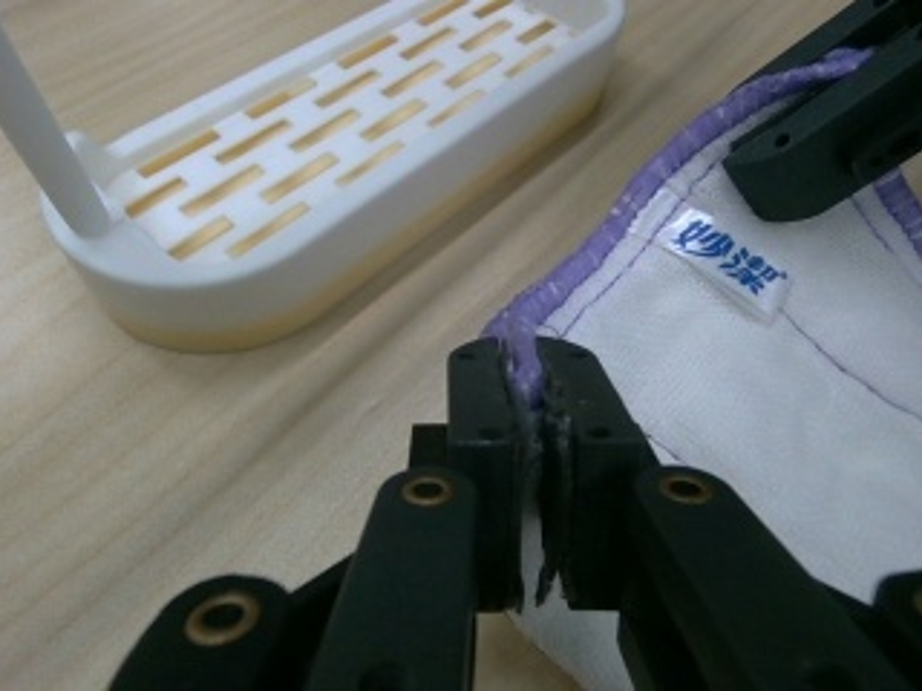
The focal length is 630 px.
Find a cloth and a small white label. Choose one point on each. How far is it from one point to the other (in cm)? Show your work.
Cloth: at (825, 367), depth: about 11.5 cm
Small white label: at (736, 266), depth: about 11.6 cm
Difference in the image plane: about 2.5 cm
Depth difference = 11.6 - 11.5 = 0.1 cm
Distance = sqrt(difference in the image plane^2 + depth difference^2) = sqrt(2.5^2 + 0.1^2) = 2.5 cm
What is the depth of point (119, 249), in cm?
12.0
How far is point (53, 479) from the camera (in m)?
0.12
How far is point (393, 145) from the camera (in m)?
0.16
